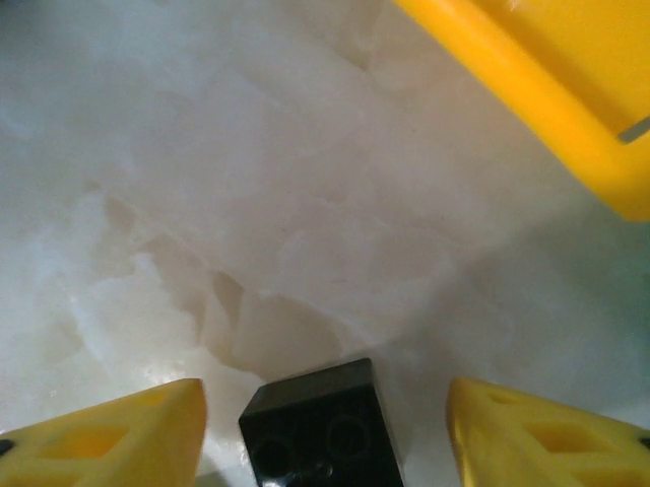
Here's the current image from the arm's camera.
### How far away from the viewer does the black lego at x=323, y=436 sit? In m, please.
~0.086 meters

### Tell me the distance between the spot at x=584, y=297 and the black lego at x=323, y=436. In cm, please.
~7.3 centimeters

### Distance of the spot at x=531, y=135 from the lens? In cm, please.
~10.0 centimeters

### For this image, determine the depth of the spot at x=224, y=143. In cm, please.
~10.6 centimeters

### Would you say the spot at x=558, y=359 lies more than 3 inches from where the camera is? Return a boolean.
true

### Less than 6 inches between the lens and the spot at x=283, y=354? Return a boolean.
true

